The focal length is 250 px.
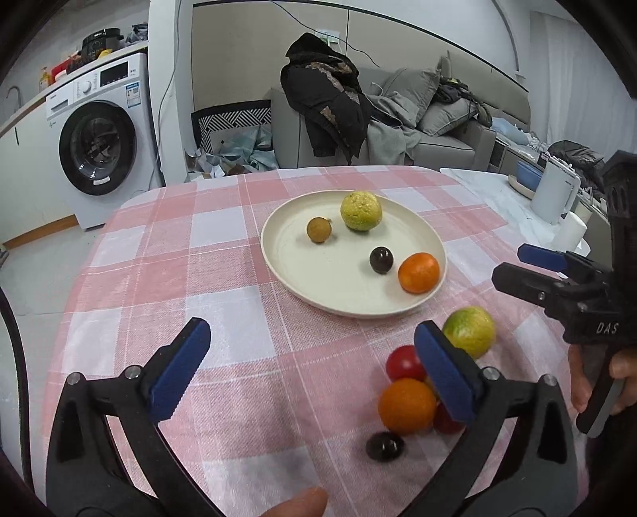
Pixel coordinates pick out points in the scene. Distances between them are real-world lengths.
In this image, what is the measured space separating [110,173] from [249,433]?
1159 millimetres

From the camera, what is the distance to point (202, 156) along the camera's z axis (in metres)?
1.057

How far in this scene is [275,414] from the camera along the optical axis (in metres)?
0.140

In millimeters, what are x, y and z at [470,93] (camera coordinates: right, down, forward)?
(975, -975, 1038)

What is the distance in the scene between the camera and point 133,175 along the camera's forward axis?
0.863m

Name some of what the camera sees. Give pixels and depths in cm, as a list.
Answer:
- yellow-green guava (360, 210): 26.4 cm
- small tan longan (319, 230): 26.3 cm
- dark plum-like fruit (380, 260): 23.5 cm
- orange mandarin (418, 273): 20.8 cm
- cream plate (278, 246): 25.9 cm

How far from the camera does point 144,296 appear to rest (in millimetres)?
205

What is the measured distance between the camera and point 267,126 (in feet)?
4.577

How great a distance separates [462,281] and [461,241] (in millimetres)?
83

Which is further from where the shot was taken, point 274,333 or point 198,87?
point 198,87

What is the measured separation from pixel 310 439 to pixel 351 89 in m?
1.104

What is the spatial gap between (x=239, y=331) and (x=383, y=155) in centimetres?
100.9

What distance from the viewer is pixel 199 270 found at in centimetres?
23.8

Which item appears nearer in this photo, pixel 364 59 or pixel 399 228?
pixel 399 228

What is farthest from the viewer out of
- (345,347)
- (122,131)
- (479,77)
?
(479,77)

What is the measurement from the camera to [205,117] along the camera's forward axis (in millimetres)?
1205

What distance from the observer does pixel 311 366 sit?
0.559 feet

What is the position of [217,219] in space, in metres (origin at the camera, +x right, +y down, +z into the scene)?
(-0.125, -0.042, 0.306)
